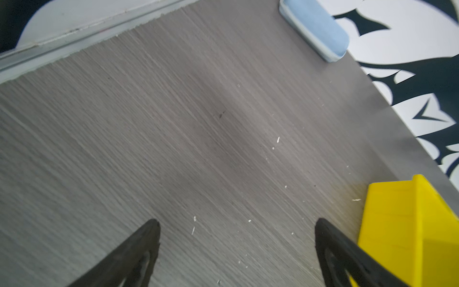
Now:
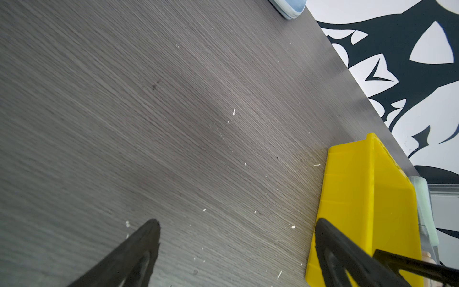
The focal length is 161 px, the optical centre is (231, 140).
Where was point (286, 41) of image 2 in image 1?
[327, 80]
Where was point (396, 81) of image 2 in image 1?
[453, 122]
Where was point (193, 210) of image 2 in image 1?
[241, 219]
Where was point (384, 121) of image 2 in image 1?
[439, 165]
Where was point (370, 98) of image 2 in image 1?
[419, 137]
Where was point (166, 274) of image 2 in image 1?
[216, 269]
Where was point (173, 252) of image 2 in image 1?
[224, 251]
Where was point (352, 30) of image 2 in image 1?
[396, 70]
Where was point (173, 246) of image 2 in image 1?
[224, 245]
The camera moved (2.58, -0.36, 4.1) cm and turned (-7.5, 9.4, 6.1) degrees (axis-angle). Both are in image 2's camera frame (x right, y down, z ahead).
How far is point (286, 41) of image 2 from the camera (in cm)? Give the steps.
Match in image 1: (327, 80)
Lens distortion: small, but non-square pixels can throw off triangulation
Depth by eye ~ 32.1 cm
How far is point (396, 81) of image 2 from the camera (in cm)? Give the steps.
Match in image 1: (453, 122)
Lens distortion: small
With the camera's turn undone = (453, 122) rotated by (7.5, -9.4, -6.1) degrees = (391, 86)
Shift in x = 391 - 396 = -5 px, too small to triangulate
Depth by eye ~ 46.4 cm
